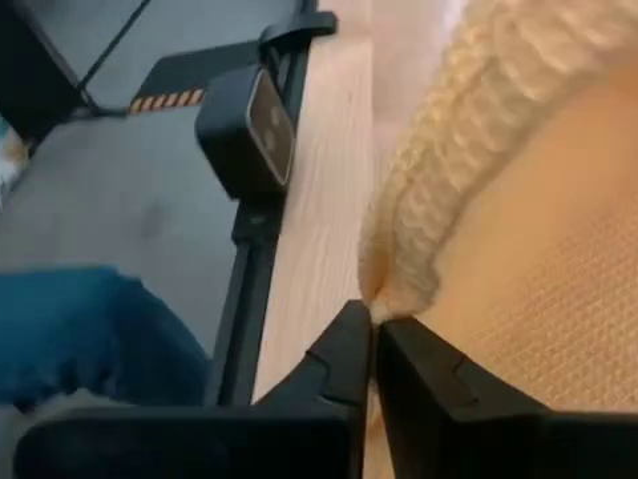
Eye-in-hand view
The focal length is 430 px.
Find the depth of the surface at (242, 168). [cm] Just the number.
20
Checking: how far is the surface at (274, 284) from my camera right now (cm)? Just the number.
19
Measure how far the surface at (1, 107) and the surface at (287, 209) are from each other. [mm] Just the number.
2103
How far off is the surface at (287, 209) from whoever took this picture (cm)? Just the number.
22
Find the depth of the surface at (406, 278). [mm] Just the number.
95
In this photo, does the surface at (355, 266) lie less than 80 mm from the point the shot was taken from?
No.
